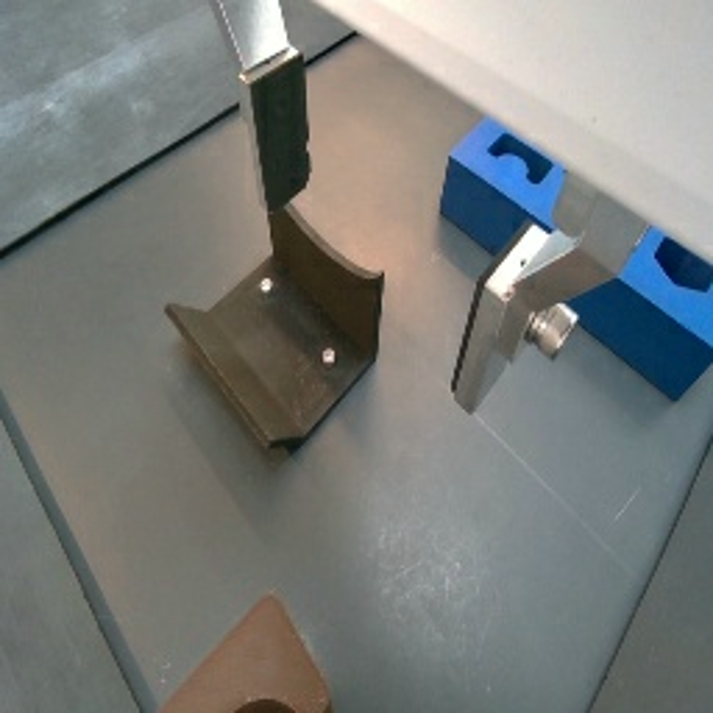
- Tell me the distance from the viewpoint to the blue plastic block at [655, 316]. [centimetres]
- It's about 31.0 centimetres away.
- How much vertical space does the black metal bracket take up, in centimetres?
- It stands 6.2 centimetres high.
